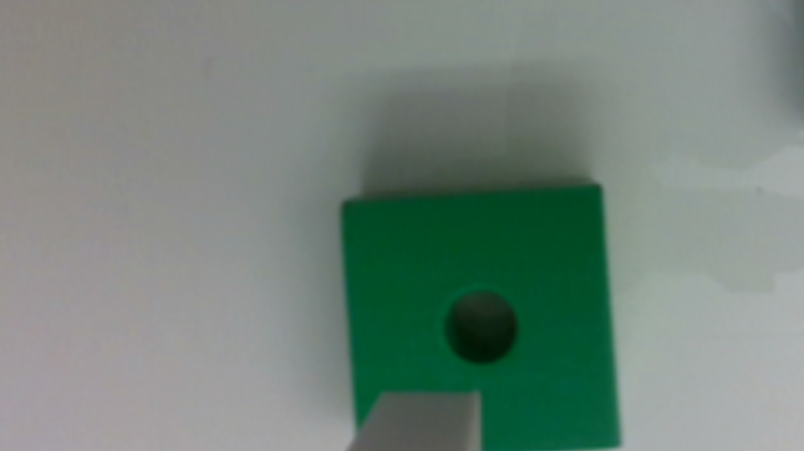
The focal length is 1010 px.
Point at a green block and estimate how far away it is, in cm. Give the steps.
Location: (482, 317)
Opposite edges: (350, 333), (606, 315)
Apparent size = √((606 − 350)² + (333 − 315)²) = 257 px
Physical size ≈ 5.8 cm
Distance = focal length × physical size ÷ apparent size = 1010 × 5.8 ÷ 257 = 22.8 cm
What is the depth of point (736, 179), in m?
0.26
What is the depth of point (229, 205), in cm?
25.5
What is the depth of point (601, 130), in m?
0.25
